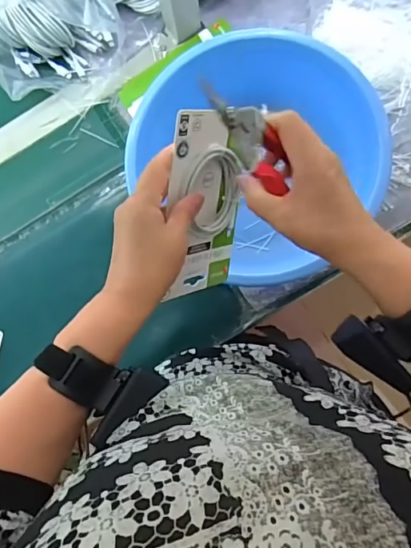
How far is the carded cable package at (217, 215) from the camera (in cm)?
45.3
